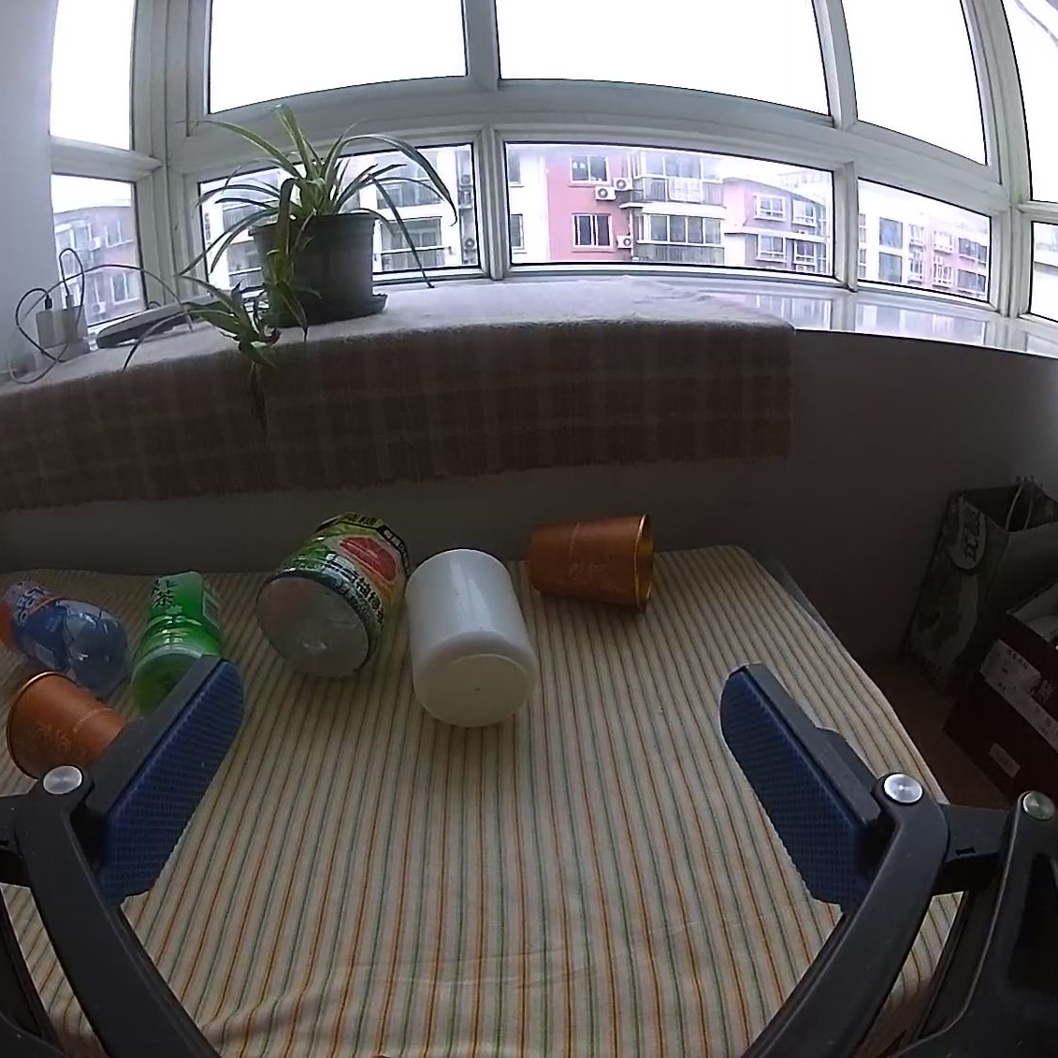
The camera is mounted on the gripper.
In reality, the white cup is 6.7 cm wide.
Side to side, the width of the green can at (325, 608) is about 7.6 cm.
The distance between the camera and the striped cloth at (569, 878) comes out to 22.4 cm.
